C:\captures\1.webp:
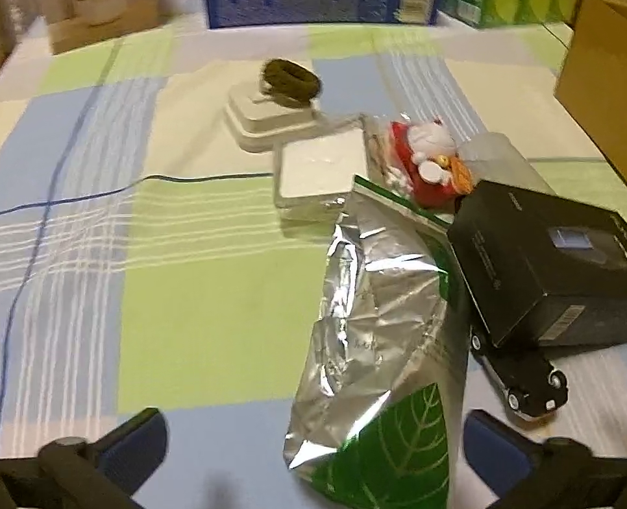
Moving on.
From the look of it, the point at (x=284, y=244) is 30.1 cm from the camera.
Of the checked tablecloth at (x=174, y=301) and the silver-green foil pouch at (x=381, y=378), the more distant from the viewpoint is the checked tablecloth.
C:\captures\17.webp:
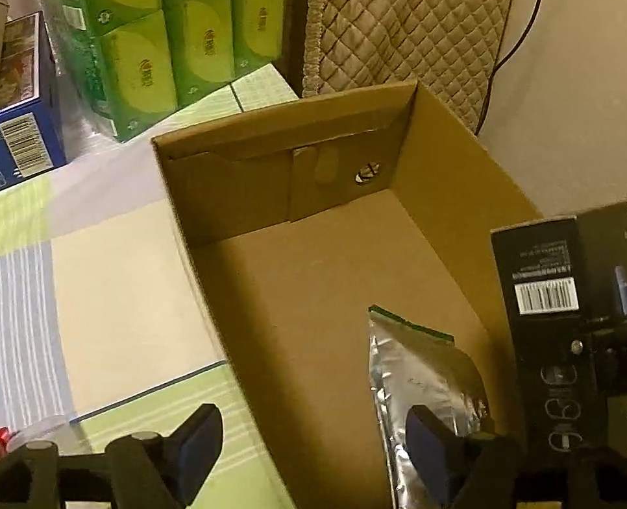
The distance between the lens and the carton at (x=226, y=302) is 37.6 cm.
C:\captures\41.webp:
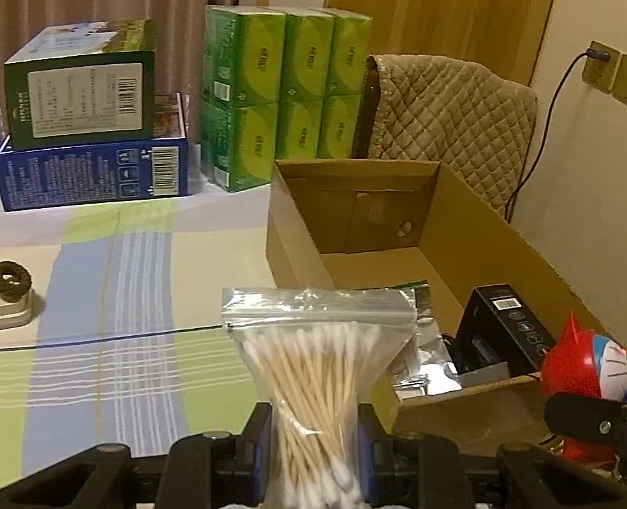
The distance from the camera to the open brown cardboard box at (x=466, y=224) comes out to 53.5 cm.
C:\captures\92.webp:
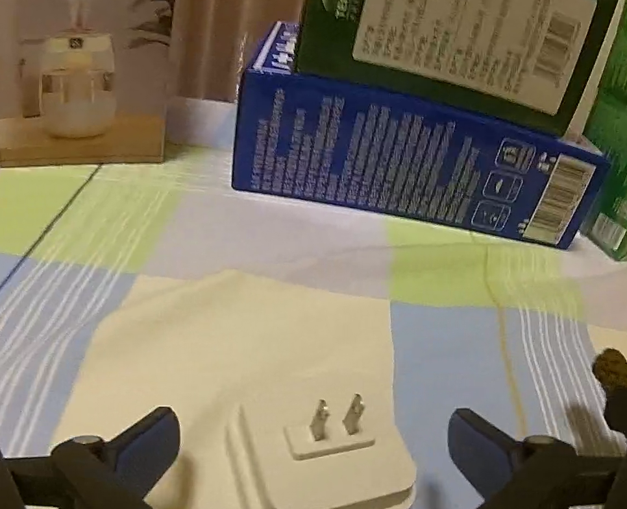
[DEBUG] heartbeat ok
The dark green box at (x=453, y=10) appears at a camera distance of 26.6 cm.
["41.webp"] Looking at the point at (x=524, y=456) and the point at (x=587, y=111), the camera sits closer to the point at (x=524, y=456).
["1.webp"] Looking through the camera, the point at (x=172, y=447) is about 21.1 cm away.
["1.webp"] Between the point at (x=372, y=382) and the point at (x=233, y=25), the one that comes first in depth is the point at (x=372, y=382).
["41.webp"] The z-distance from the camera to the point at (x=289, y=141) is 72.5 cm.
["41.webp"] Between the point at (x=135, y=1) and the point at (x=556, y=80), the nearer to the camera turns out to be the point at (x=556, y=80).
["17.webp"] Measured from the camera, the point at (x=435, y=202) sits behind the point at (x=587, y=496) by 33.5 cm.
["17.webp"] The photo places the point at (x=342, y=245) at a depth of 41.9 cm.
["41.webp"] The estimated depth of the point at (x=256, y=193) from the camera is 71.0 cm.
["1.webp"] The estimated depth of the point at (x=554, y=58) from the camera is 53.5 cm.
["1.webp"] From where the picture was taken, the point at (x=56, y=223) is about 30.6 cm away.
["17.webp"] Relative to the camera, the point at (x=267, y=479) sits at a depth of 30.2 cm.
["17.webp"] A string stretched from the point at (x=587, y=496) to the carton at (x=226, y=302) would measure 33.2 cm.
